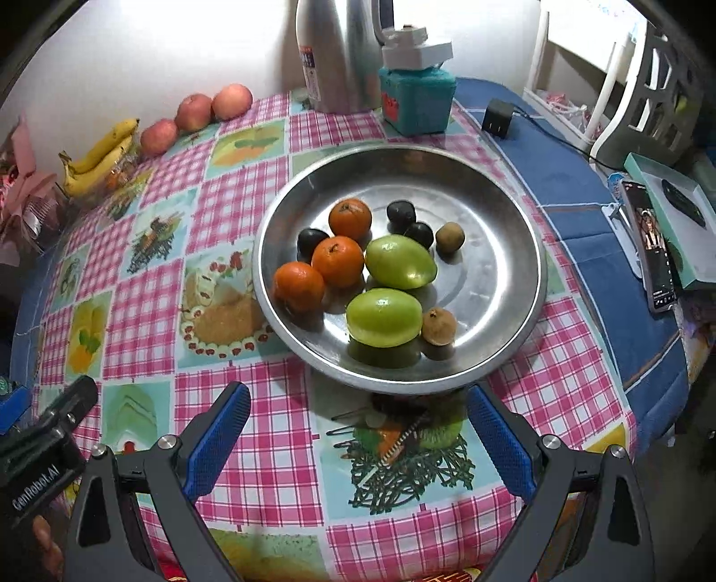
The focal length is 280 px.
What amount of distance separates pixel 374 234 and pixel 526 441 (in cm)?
20.1

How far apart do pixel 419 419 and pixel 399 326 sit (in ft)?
0.202

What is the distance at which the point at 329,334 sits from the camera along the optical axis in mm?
196

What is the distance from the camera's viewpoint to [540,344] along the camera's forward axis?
17.8cm

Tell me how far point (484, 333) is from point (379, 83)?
1.189 feet

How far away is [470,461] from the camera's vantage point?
5.60 inches

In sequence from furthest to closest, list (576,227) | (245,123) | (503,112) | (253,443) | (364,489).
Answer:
(245,123) > (503,112) > (576,227) > (253,443) > (364,489)

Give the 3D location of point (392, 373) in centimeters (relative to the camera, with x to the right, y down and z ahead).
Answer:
(2.2, 4.2, 16.9)

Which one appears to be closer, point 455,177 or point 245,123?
point 455,177

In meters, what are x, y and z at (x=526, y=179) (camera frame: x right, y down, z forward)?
(0.202, -0.152, 0.255)

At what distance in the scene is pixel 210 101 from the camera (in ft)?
1.112

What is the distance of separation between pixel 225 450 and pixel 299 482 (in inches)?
3.60

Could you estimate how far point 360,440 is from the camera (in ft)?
0.524

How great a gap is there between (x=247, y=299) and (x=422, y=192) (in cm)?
19.1

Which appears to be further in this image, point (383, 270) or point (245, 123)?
point (245, 123)

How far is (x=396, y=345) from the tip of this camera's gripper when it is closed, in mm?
52

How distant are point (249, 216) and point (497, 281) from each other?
242 millimetres

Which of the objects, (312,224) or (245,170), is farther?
(245,170)

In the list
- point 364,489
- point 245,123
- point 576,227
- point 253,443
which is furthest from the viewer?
point 245,123

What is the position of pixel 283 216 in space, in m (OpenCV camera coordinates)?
(-0.063, -0.079, 0.220)

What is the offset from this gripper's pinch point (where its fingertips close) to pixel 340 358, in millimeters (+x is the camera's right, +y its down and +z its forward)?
(-11, -4, 47)

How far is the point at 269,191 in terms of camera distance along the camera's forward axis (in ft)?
0.877

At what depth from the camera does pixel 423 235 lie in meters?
0.203

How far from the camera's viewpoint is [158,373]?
0.196 meters

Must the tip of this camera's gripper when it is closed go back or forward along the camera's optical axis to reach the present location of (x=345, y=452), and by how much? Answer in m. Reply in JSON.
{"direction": "forward", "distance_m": 0.027}

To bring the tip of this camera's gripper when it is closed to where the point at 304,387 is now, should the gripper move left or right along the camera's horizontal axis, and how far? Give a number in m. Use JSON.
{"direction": "left", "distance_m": 0.038}

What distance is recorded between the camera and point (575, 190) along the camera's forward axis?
24.9 cm
